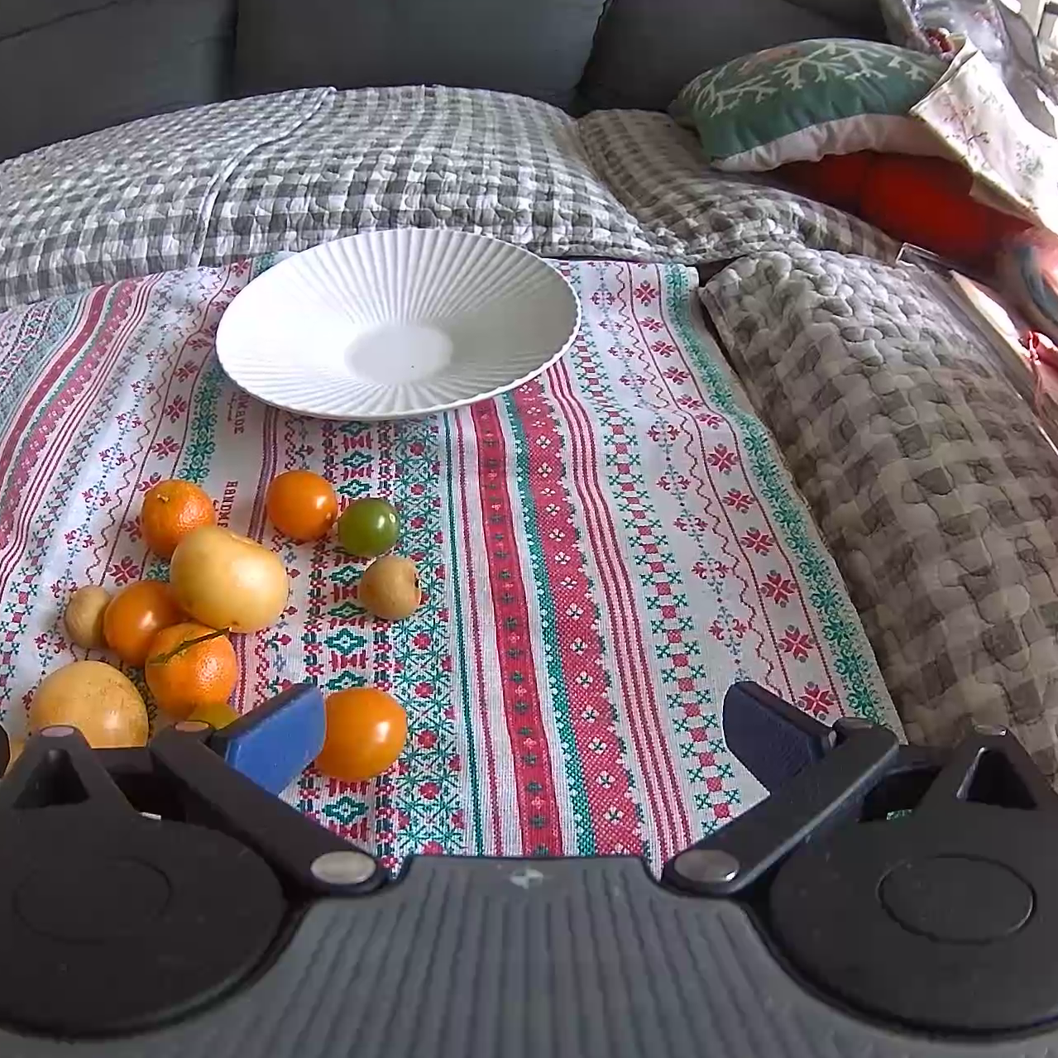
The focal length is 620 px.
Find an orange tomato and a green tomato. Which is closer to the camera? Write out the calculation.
Orange tomato: at (365, 720), depth ≈ 19.8 cm
Green tomato: at (370, 525), depth ≈ 25.8 cm
Comparison: 19.8 < 25.8
Closer: orange tomato
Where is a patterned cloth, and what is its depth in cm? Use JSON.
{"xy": [613, 540], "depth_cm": 28.2}
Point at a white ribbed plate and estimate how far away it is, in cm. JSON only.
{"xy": [388, 324], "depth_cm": 37.4}
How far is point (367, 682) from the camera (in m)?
0.232
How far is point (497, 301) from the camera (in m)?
0.369
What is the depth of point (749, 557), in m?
0.280
